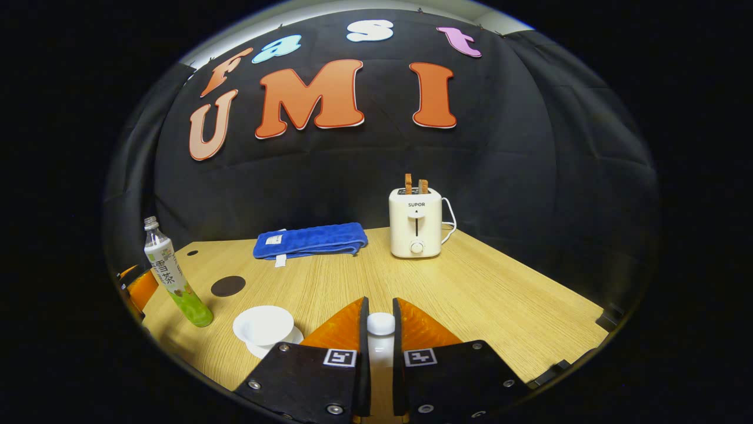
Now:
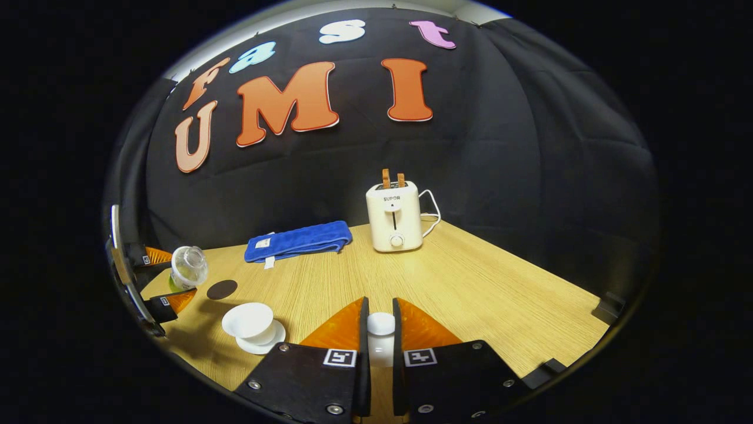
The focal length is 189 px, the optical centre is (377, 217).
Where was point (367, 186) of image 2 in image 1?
[387, 189]
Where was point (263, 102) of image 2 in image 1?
[287, 95]
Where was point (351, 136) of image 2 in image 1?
[374, 137]
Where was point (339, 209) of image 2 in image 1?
[354, 210]
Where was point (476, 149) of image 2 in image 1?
[495, 160]
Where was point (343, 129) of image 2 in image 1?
[366, 130]
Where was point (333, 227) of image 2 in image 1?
[348, 228]
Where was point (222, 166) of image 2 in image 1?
[237, 157]
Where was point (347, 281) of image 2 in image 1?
[366, 286]
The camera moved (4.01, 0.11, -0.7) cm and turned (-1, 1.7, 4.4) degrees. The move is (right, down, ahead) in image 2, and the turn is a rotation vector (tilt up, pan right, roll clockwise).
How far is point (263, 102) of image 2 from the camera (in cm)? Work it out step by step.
Match in image 1: (287, 95)
Lens distortion: too large to triangulate
Depth by eye ≈ 47.2 cm
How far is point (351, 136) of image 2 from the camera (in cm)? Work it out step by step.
Match in image 1: (374, 137)
Lens distortion: too large to triangulate
Depth by eye ≈ 59.4 cm
